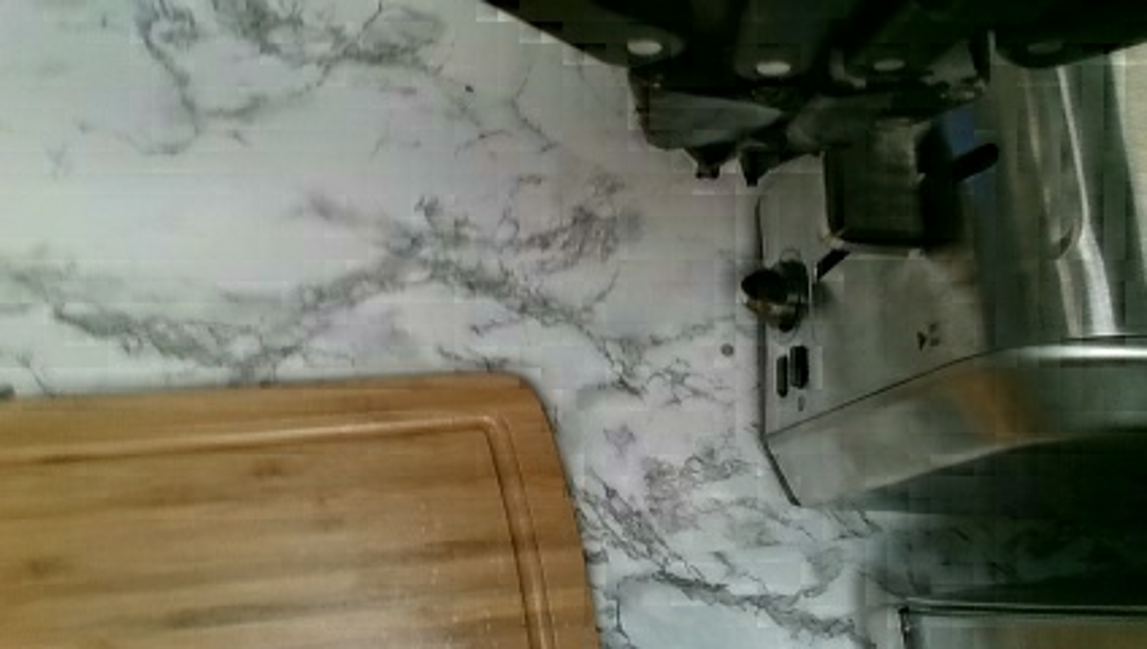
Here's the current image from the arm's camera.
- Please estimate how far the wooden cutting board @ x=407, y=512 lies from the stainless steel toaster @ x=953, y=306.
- 206 mm
